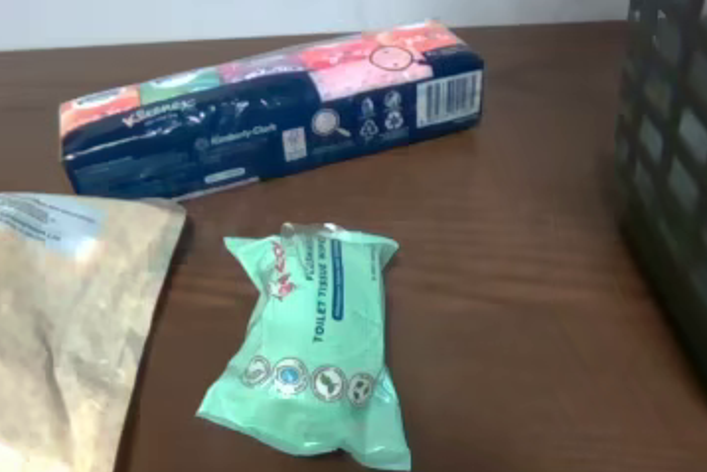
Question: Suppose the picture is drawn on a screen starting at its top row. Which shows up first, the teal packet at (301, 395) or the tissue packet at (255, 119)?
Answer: the tissue packet

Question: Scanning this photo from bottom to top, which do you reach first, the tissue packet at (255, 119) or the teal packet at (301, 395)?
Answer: the teal packet

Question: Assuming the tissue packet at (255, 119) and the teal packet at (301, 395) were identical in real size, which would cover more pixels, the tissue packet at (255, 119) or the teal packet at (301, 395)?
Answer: the teal packet

